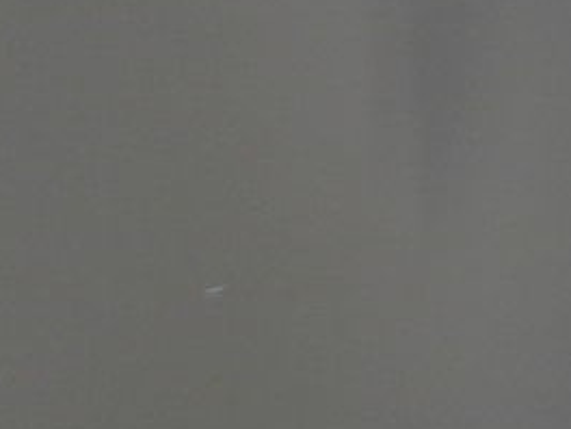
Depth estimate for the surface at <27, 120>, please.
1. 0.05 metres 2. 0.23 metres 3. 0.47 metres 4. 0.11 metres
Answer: 2. 0.23 metres
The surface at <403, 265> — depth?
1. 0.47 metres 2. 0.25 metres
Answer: 2. 0.25 metres
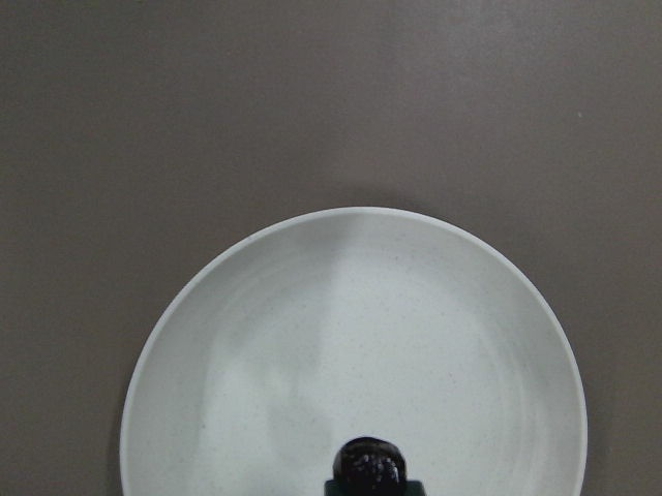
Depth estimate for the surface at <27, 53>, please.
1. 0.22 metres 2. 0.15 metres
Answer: 1. 0.22 metres
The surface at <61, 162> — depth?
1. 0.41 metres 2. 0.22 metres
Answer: 2. 0.22 metres
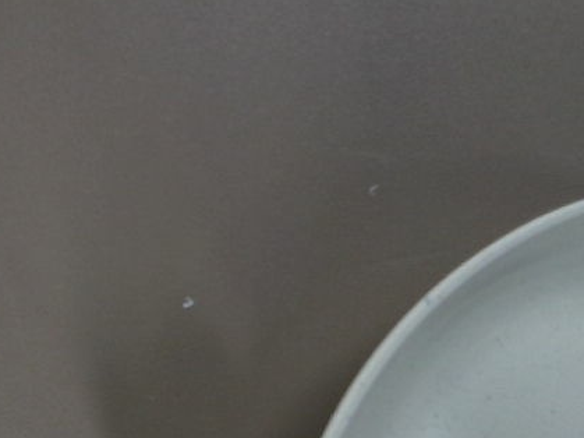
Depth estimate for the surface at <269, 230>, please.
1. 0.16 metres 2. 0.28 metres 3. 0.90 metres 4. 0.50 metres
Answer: 1. 0.16 metres
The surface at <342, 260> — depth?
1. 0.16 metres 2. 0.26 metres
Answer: 1. 0.16 metres
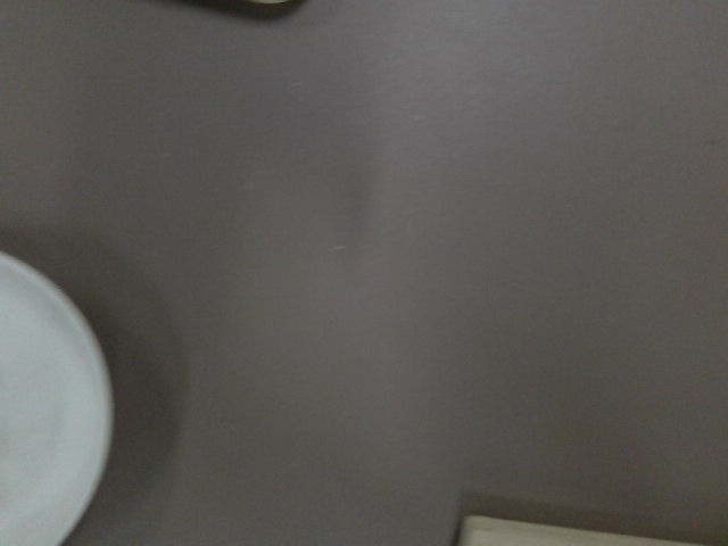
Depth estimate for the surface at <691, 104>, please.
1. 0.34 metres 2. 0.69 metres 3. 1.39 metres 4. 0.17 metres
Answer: 1. 0.34 metres
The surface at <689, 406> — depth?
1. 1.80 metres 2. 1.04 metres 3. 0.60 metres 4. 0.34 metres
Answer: 4. 0.34 metres
